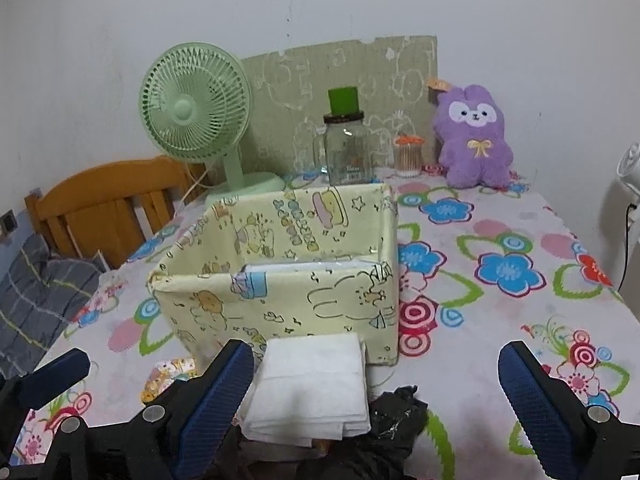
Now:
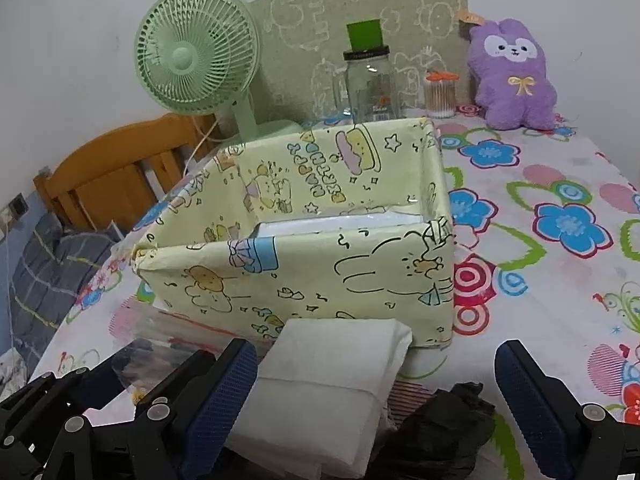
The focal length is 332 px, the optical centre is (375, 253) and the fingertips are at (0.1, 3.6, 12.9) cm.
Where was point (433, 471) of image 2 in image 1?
[379, 447]
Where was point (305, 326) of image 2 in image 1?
[288, 340]
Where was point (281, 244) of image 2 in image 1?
[270, 277]
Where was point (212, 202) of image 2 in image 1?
[210, 243]
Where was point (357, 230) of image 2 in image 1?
[325, 270]
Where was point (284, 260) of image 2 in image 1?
[271, 290]
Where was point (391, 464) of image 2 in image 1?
[349, 440]
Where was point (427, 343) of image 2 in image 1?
[378, 360]
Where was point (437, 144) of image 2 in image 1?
[392, 206]
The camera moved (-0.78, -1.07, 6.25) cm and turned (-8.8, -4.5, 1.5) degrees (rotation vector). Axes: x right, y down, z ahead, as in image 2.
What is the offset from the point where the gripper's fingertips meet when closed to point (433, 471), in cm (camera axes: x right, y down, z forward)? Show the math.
In image 1: (379, 447)
Lens distortion: too large to triangulate
Depth by eye ≈ 12.1 cm
Right of the camera ≈ 2.5 cm
Down from the camera ≈ 9.6 cm
From the fingertips = (right, down, depth) - fingertips = (2.5, 9.6, 12.1) - (0.1, 3.6, 12.9) = (2.4, 6.0, -0.8) cm
Between the fingers? no
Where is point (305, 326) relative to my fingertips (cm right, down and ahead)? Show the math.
In image 1: (288, 340)
Lens distortion: too large to triangulate
Depth by eye ≈ 17.8 cm
Right of the camera ≈ -3.9 cm
Down from the camera ≈ 4.0 cm
From the fingertips = (right, down, depth) - fingertips = (-3.9, 4.0, 17.8) - (0.1, 3.6, 12.9) = (-4.0, 0.4, 4.9) cm
Between the fingers? no
